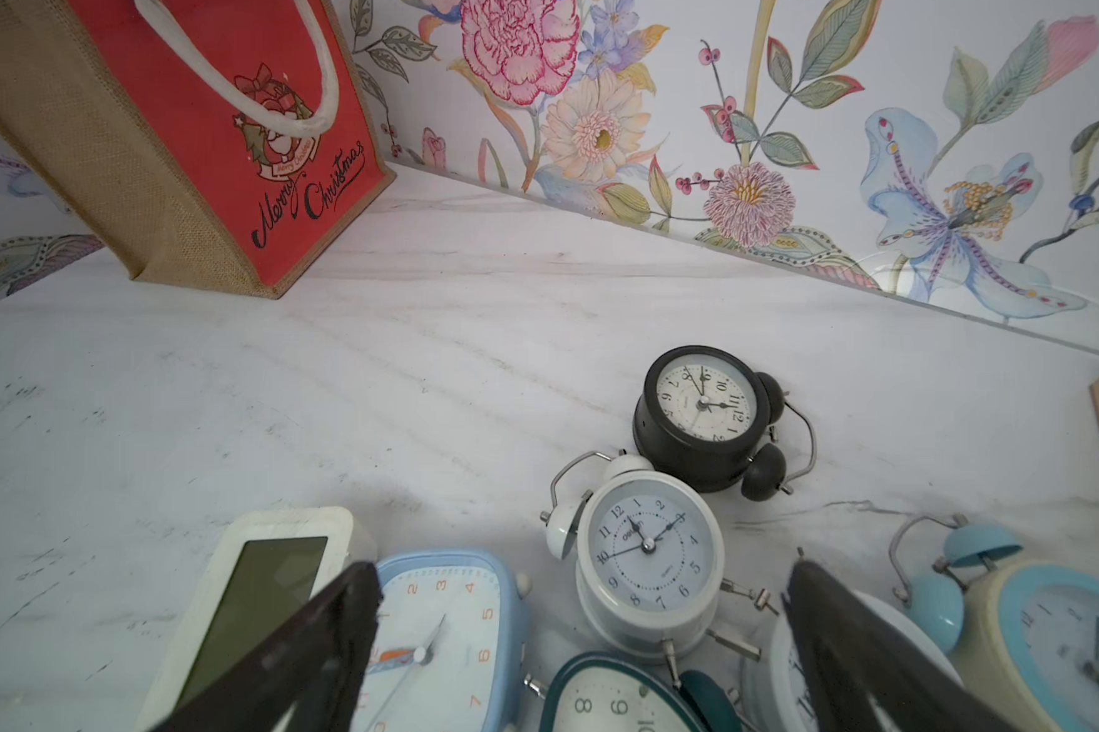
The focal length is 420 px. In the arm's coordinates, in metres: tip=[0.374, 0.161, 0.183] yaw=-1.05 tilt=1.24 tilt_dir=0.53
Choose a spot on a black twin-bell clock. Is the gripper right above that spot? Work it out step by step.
Black twin-bell clock: at (702, 414)
Going straight down, the gripper lands at: (589, 689)
Offset right in the image ≈ 0.075 m
Offset up in the image ≈ 0.135 m
Image right, in the arm's axes = (cos(yaw), sin(yaw)) = (cos(-1.05), sin(-1.05)) = (0.498, -0.867)
Image up, in the arm's axes = (-sin(yaw), cos(yaw)) = (0.867, 0.498)
Move = offset right × image right + offset up × image up = 0.075 × (0.498, -0.867) + 0.135 × (0.867, 0.498) = (0.154, 0.002) m
Target = tip + move = (0.374, 0.161) + (0.154, 0.002) = (0.528, 0.163) m
Length of the move = √(0.154² + 0.002²) = 0.154 m
Lined up (within 0.02 m)? 0.154 ≥ 0.02, so no
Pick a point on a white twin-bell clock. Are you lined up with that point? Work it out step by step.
White twin-bell clock: at (646, 555)
Going straight down, the gripper lands at: (589, 689)
Offset right in the image ≈ 0.030 m
Offset up in the image ≈ 0.053 m
Image right, in the arm's axes = (cos(yaw), sin(yaw)) = (cos(-1.05), sin(-1.05)) = (0.498, -0.867)
Image up, in the arm's axes = (-sin(yaw), cos(yaw)) = (0.867, 0.498)
Move = offset right × image right + offset up × image up = 0.030 × (0.498, -0.867) + 0.053 × (0.867, 0.498) = (0.061, 0.000) m
Target = tip + move = (0.374, 0.161) + (0.061, 0.000) = (0.435, 0.161) m
Length of the move = √(0.061² + 0.000²) = 0.061 m
Lined up (within 0.02 m)? 0.061 ≥ 0.02, so no
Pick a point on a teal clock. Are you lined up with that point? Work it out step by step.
Teal clock: at (611, 705)
Going straight down, the gripper lands at: (589, 689)
Offset right in the image ≈ 0.010 m
Offset up in the image ≈ -0.005 m
Image right, in the arm's axes = (cos(yaw), sin(yaw)) = (cos(-1.05), sin(-1.05)) = (0.498, -0.867)
Image up, in the arm's axes = (-sin(yaw), cos(yaw)) = (0.867, 0.498)
Move = offset right × image right + offset up × image up = 0.010 × (0.498, -0.867) + (-0.005) × (0.867, 0.498) = (0.001, -0.011) m
Target = tip + move = (0.374, 0.161) + (0.001, -0.011) = (0.375, 0.150) m
Length of the move = √(0.001² + (-0.011)²) = 0.011 m
Lined up (within 0.02 m)? 0.011 < 0.02, so yes
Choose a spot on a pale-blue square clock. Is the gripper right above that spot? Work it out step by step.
Pale-blue square clock: at (442, 633)
Going straight down, the gripper lands at: (589, 689)
Offset right in the image ≈ -0.073 m
Offset up in the image ≈ 0.022 m
Image right, in the arm's axes = (cos(yaw), sin(yaw)) = (cos(-1.05), sin(-1.05)) = (0.498, -0.867)
Image up, in the arm's axes = (-sin(yaw), cos(yaw)) = (0.867, 0.498)
Move = offset right × image right + offset up × image up = -0.073 × (0.498, -0.867) + 0.022 × (0.867, 0.498) = (-0.017, 0.074) m
Target = tip + move = (0.374, 0.161) + (-0.017, 0.074) = (0.357, 0.235) m
Length of the move = √((-0.017)² + 0.074²) = 0.076 m
Lined up (within 0.02 m)? 0.076 ≥ 0.02, so no
